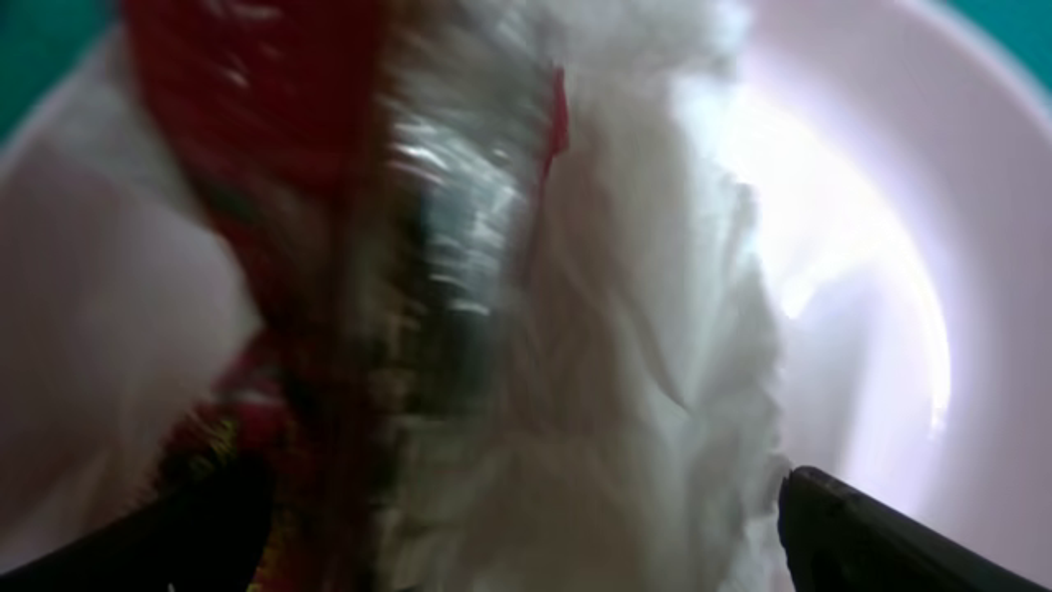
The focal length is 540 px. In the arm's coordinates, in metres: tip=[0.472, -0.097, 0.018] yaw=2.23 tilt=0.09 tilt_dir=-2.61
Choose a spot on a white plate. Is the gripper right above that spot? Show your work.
White plate: at (893, 150)
Spot straight below the gripper: (521, 446)
Offset right in the picture ≈ 0.065 m
Offset up in the picture ≈ 0.057 m
Picture right, in the arm's axes = (cos(yaw), sin(yaw)) = (cos(2.23), sin(2.23)) = (-0.612, 0.790)
Picture up, in the arm's axes = (-sin(yaw), cos(yaw)) = (-0.790, -0.612)
Move = offset right * picture right + offset up * picture up = 0.065 * (-0.612, 0.790) + 0.057 * (-0.790, -0.612) = (-0.085, 0.016) m
New position = tip + move = (0.472, -0.097) + (-0.085, 0.016) = (0.387, -0.081) m
Length of the move = sqrt((-0.085)^2 + 0.016^2) = 0.086 m
Lined up (within 0.02 m)? 0.086 >= 0.02, so no
